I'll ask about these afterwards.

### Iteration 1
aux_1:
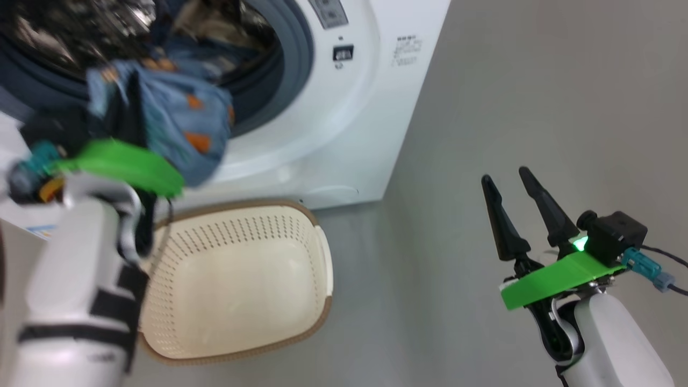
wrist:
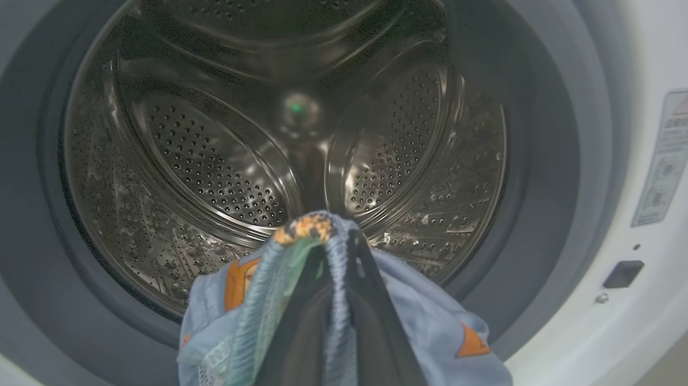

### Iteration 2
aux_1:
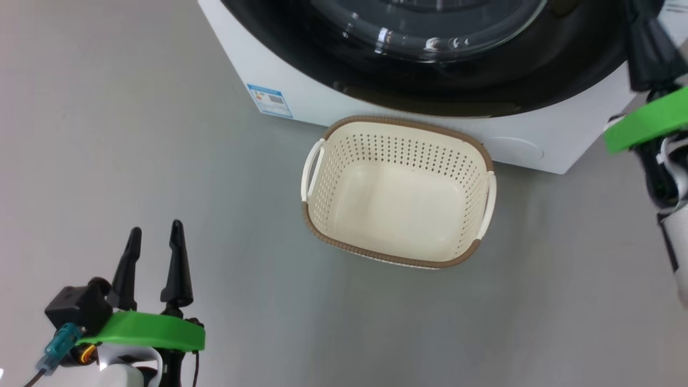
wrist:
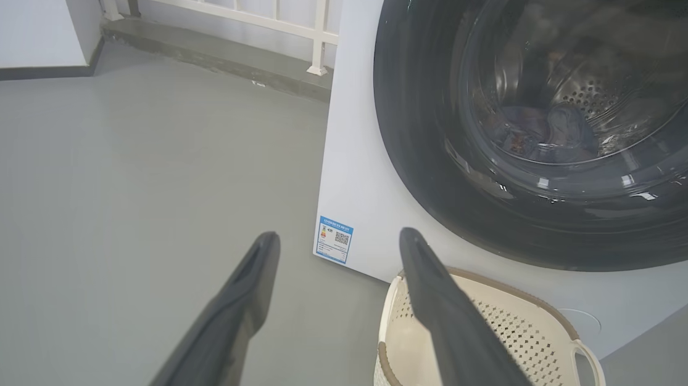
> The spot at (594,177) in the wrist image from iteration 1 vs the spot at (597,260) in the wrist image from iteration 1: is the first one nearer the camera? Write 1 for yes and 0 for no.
1
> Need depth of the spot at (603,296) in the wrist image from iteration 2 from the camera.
approximately 0.435 meters
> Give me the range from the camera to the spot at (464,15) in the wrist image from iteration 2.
approximately 0.304 meters
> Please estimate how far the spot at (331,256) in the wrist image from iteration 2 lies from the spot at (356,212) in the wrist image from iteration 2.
approximately 0.138 meters
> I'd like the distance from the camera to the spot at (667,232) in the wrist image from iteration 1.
approximately 0.156 meters
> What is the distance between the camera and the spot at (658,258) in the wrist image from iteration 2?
approximately 0.321 meters
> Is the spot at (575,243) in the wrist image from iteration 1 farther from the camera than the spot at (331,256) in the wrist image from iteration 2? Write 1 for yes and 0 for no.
0
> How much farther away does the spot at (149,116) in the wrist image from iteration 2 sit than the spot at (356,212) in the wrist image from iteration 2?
approximately 0.432 meters
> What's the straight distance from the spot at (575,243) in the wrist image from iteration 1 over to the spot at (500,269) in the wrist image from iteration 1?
approximately 0.059 meters
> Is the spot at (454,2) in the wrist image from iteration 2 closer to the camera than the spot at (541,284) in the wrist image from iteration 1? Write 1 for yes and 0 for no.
0
